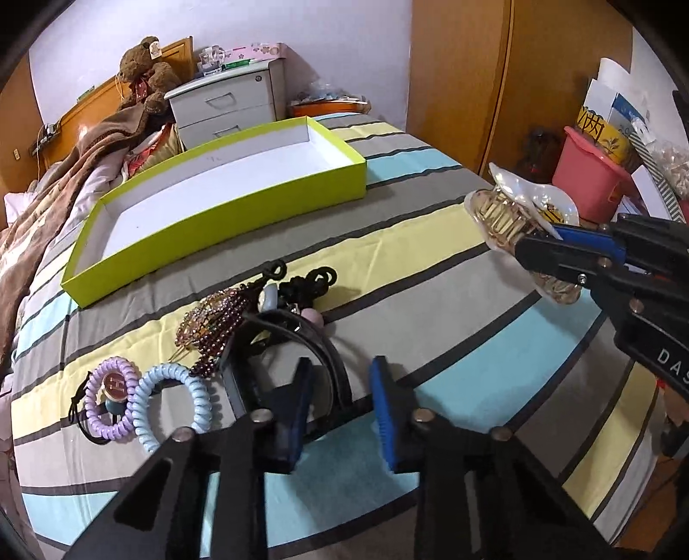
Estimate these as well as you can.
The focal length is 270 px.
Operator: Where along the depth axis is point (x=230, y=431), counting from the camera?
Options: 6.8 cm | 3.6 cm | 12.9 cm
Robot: 6.8 cm
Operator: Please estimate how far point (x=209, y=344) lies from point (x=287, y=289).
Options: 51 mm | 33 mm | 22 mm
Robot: 51 mm
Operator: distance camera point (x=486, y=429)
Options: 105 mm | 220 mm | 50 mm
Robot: 105 mm
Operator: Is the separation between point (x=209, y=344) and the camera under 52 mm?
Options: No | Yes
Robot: No
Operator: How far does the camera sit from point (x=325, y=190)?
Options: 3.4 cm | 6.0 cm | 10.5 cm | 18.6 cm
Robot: 18.6 cm
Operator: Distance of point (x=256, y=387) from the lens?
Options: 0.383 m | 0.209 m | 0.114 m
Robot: 0.114 m
